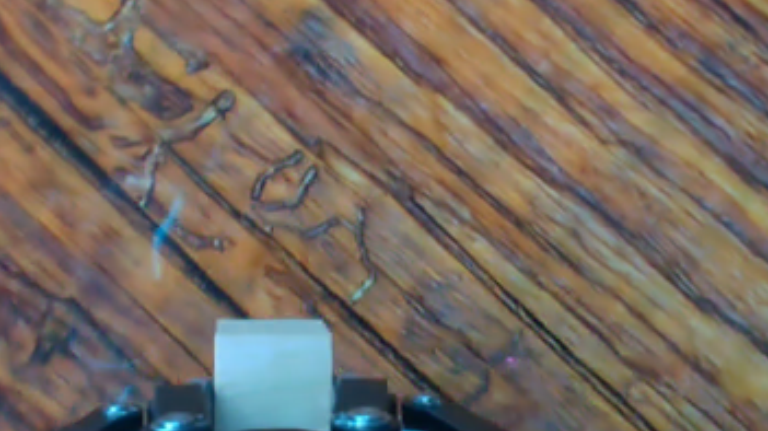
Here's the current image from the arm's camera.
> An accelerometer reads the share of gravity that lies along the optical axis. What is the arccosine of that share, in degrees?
approx. 10°
